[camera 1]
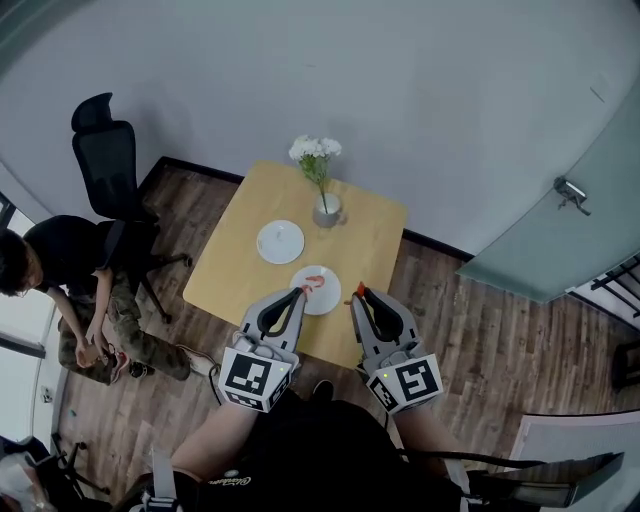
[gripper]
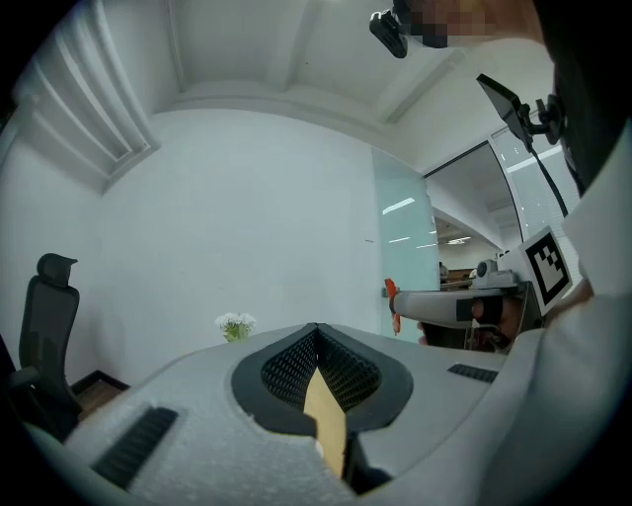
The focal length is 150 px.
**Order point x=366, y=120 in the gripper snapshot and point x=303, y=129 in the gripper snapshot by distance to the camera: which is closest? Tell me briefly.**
Looks like point x=303, y=129 in the gripper snapshot.

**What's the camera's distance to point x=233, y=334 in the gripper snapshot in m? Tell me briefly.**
0.422 m.

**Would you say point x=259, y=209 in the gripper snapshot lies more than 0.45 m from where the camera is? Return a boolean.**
true

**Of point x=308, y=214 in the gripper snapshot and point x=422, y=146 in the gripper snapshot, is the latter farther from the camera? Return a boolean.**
true

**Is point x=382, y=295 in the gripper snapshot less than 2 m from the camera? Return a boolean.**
true

